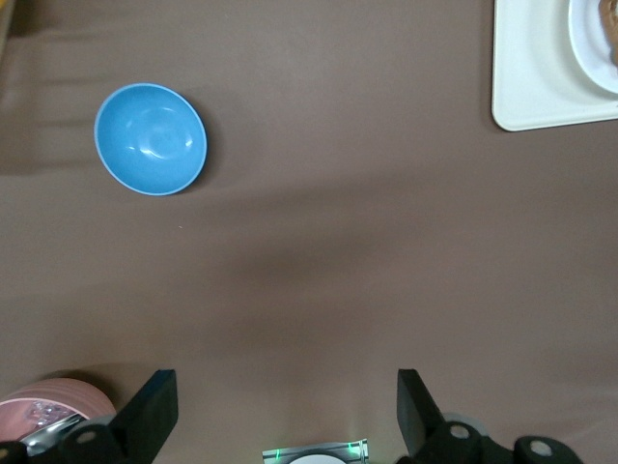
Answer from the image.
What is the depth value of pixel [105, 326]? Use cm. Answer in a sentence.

The depth of pixel [105, 326] is 58.7 centimetres.

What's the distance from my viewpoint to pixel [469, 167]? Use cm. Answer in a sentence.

The range from the camera to pixel [469, 167] is 53.8 centimetres.

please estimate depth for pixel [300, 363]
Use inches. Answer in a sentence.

The camera sees pixel [300, 363] at a depth of 24.6 inches.

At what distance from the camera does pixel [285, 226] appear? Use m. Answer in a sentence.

Along the camera's viewing axis, pixel [285, 226] is 0.552 metres out.

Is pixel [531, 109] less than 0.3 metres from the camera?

no

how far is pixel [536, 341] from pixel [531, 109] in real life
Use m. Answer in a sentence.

The distance separating pixel [531, 109] and pixel [536, 341] is roughly 0.381 metres.

